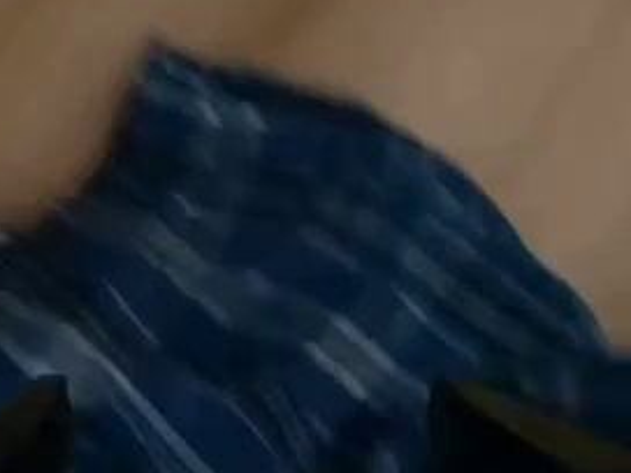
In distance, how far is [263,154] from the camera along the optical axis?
1.075 ft

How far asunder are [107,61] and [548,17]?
0.216m

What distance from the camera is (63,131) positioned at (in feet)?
1.086

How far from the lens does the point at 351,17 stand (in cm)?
37.0

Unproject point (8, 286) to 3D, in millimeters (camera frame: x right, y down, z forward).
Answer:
(-112, 18, 260)

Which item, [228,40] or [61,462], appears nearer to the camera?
[61,462]

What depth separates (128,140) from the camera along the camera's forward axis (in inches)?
12.70

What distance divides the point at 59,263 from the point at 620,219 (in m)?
0.273

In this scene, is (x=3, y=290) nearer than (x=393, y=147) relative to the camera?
Yes

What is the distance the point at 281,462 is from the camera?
295 mm

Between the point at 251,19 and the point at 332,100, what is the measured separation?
0.054 m

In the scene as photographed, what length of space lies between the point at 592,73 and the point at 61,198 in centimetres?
26.6

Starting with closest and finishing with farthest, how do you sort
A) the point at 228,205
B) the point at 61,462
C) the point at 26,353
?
1. the point at 61,462
2. the point at 26,353
3. the point at 228,205

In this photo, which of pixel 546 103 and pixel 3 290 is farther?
pixel 546 103

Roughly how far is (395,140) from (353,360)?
0.098m

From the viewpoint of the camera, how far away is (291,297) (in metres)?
0.319

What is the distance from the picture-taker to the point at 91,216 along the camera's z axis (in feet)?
1.013

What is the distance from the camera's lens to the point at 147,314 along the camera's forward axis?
0.295m

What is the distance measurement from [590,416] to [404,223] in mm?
112

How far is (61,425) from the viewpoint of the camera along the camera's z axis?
93mm

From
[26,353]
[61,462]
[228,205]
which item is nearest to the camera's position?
[61,462]

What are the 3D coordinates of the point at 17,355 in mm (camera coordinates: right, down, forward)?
(-101, 40, 241)

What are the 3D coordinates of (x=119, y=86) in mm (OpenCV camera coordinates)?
(-90, -69, 339)
